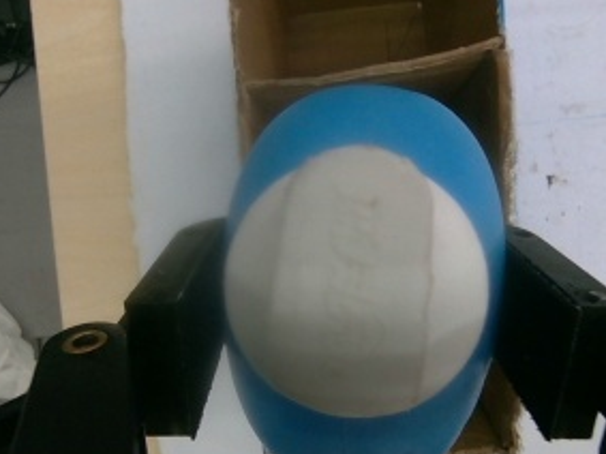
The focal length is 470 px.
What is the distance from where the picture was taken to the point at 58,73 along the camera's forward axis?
1.249 feet

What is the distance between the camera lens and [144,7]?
36.0 centimetres

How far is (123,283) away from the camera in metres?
0.37

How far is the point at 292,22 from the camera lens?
1.085 ft

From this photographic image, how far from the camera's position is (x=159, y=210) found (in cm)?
35.8

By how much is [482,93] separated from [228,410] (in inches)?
11.30

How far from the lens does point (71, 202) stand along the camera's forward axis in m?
0.38

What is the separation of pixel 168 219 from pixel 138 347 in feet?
0.96

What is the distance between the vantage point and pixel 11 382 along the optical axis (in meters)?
1.05

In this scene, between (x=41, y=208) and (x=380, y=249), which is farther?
(x=41, y=208)

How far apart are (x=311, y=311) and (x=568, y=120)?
1.034ft

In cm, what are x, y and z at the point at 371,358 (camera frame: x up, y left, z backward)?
(-2.0, -1.1, -7.1)

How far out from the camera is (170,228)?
0.36 metres

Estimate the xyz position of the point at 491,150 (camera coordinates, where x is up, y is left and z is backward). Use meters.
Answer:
(0.029, -0.072, -0.177)

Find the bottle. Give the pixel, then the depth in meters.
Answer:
(356, 292), 0.071 meters

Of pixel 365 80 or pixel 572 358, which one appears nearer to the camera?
pixel 572 358

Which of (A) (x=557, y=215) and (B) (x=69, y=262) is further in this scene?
(B) (x=69, y=262)
